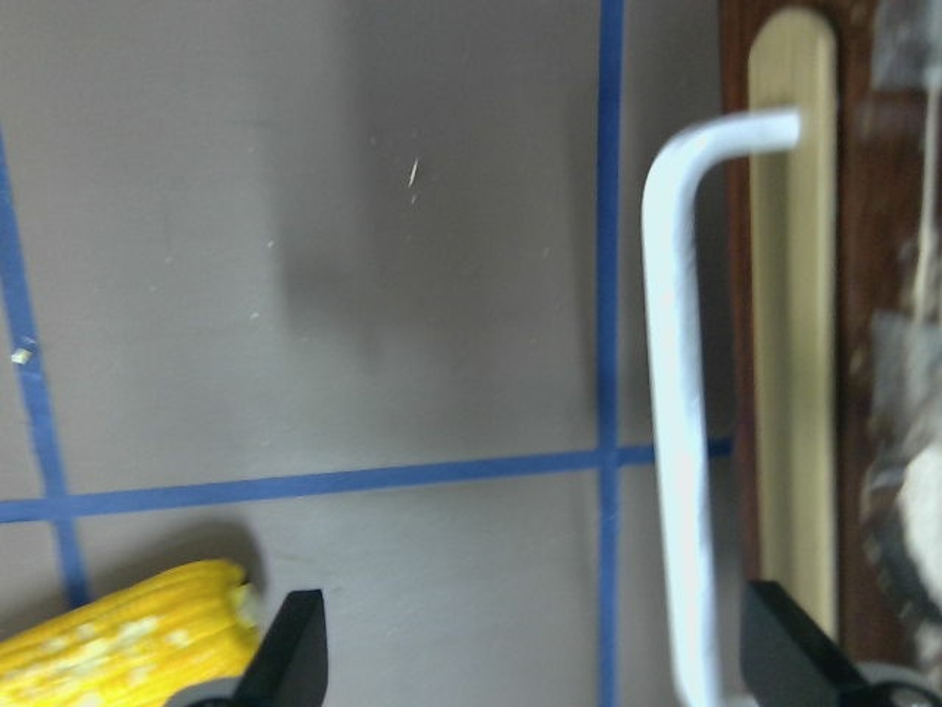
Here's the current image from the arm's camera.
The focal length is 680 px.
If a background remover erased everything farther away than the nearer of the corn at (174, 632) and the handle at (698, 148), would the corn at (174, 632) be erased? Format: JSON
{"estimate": "yes"}
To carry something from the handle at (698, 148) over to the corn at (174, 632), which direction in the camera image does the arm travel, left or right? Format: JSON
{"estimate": "left"}
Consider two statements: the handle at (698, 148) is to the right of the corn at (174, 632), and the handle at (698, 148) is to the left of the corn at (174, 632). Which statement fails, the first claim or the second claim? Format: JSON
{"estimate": "the second claim"}
